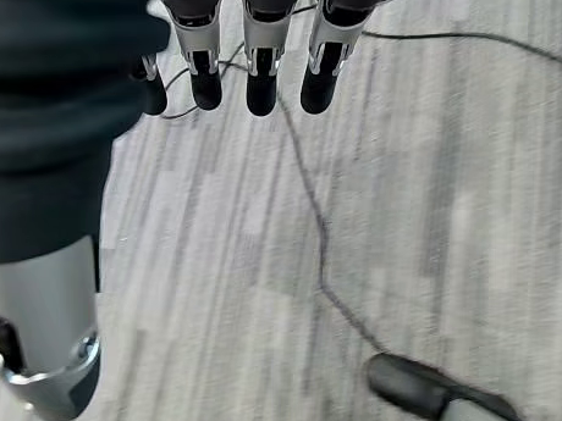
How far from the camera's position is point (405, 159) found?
0.635 m

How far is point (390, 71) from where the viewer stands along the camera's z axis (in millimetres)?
680

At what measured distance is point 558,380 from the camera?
0.522m

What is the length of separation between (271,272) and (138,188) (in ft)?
1.097

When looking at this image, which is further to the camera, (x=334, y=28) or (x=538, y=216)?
(x=538, y=216)

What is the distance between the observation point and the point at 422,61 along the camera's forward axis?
0.670 meters

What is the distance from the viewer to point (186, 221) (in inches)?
27.87

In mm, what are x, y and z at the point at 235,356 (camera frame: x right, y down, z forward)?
(-74, 236, 621)

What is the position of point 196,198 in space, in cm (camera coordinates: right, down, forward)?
(-16.0, -2.4, 71.5)

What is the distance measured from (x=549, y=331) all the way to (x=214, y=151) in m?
0.573

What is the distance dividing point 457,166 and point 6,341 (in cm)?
63.6

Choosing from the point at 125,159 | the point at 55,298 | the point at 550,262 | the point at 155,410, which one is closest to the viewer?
the point at 55,298

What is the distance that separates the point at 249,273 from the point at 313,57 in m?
0.522

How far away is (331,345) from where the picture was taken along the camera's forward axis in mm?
591

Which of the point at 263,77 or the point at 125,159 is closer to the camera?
the point at 263,77

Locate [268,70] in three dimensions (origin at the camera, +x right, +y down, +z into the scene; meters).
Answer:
(-0.006, -0.068, 0.186)

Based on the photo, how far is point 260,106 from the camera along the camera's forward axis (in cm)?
21.0

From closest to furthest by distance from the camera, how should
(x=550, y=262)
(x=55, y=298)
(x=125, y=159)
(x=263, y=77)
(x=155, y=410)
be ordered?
(x=55, y=298) < (x=263, y=77) < (x=550, y=262) < (x=155, y=410) < (x=125, y=159)

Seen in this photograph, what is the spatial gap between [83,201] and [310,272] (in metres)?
0.576

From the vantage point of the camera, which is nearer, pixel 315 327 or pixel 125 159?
pixel 315 327

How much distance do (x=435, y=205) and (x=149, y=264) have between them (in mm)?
499

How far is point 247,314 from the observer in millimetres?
632

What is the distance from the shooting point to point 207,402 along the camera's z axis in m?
0.616
